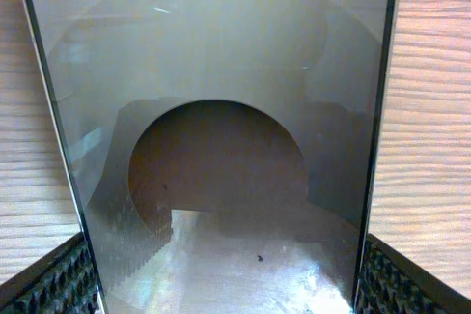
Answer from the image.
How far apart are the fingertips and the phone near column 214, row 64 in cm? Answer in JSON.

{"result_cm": 5.7}

